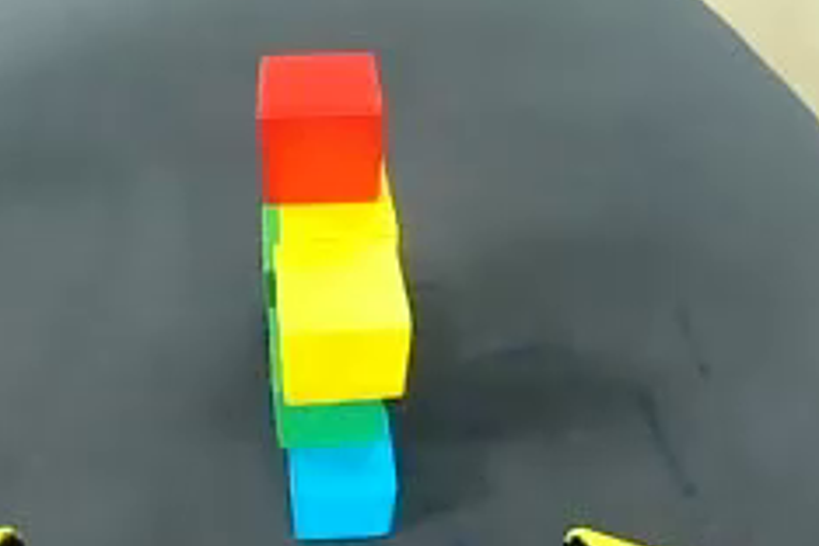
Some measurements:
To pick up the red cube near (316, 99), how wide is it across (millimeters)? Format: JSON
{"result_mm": 30}

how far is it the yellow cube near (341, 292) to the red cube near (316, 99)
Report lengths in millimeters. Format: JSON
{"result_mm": 48}

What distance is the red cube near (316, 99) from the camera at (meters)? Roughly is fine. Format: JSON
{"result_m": 0.18}

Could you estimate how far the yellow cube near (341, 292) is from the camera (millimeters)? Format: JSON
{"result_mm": 175}

